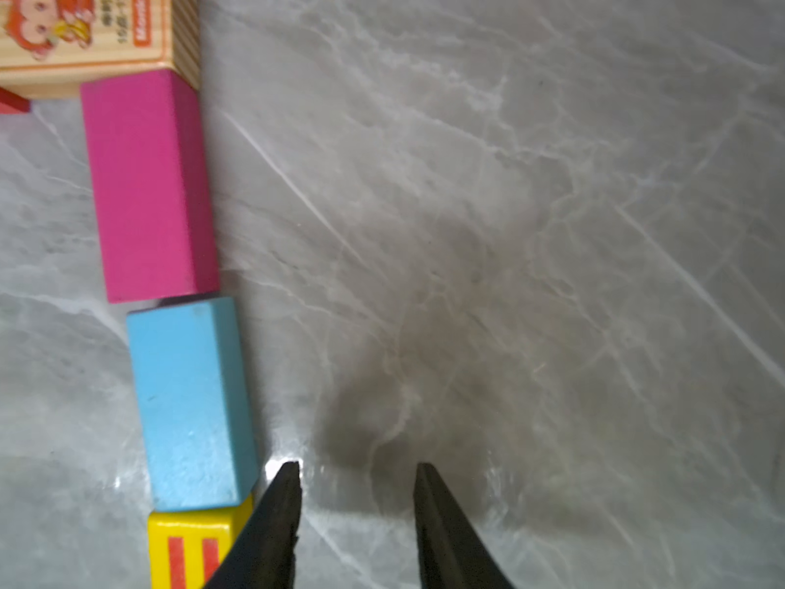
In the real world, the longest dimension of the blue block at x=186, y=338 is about 5.8 centimeters.
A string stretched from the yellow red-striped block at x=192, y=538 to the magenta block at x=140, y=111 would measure 11.9 centimeters.
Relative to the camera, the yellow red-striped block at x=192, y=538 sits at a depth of 10.1 centimeters.
